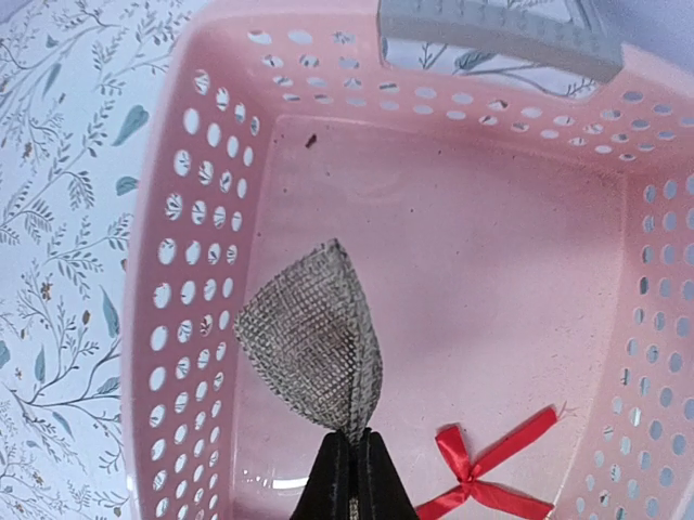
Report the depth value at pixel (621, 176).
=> 15.4 centimeters
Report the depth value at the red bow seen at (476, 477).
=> 16.2 centimeters
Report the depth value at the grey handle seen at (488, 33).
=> 9.0 centimeters
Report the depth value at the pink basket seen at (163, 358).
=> 11.4 centimeters
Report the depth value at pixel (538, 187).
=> 16.1 centimeters
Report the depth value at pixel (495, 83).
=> 11.6 centimeters
